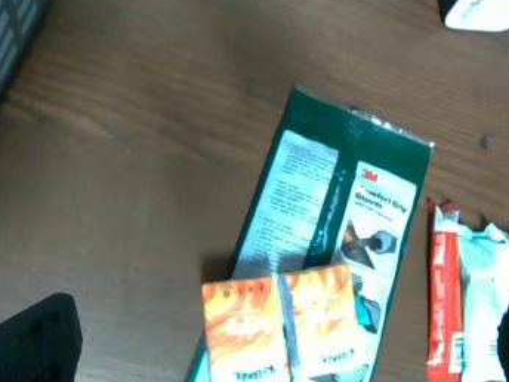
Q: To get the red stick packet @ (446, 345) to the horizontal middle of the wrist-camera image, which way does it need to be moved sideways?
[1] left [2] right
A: 1
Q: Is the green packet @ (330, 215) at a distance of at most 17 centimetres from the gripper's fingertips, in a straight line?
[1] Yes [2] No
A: 2
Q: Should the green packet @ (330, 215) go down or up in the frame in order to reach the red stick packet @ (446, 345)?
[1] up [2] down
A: 2
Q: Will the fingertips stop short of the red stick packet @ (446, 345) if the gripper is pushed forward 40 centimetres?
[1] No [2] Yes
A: 1
